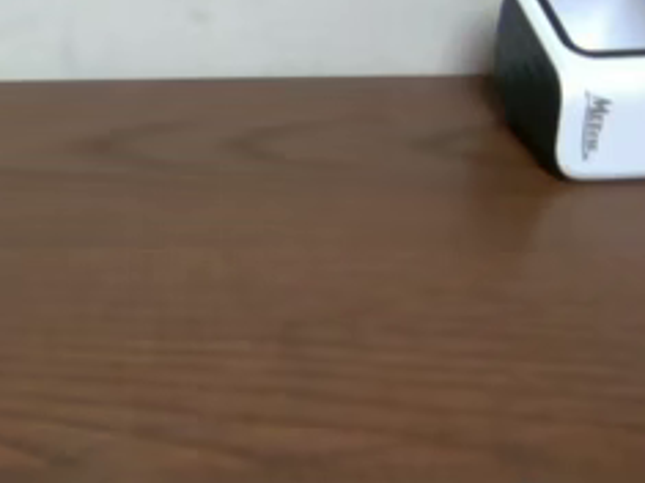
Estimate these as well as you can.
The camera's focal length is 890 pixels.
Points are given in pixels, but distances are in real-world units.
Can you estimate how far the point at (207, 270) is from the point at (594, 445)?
0.175 metres
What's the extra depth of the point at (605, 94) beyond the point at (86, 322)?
0.106 metres
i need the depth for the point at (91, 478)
0.308 metres
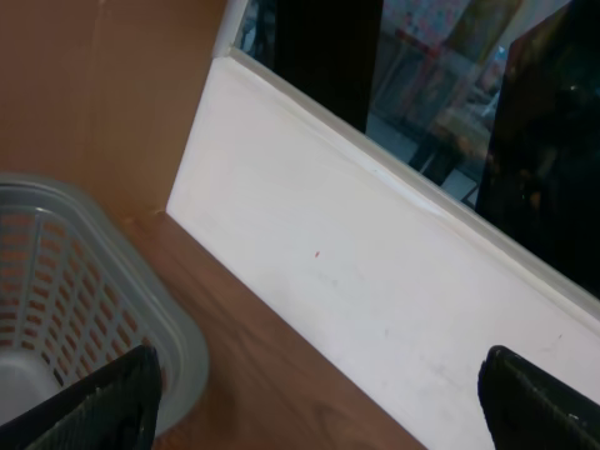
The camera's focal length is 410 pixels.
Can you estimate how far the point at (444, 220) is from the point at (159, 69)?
0.504 metres
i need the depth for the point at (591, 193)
0.504 metres
